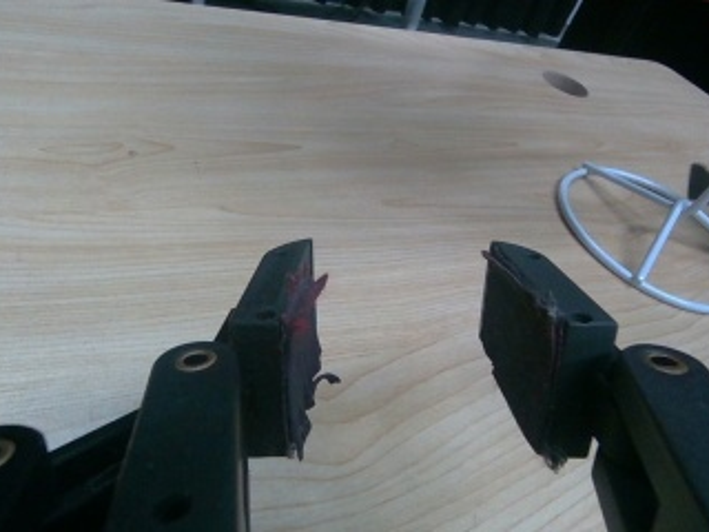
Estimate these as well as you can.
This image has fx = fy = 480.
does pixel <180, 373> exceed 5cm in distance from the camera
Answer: yes
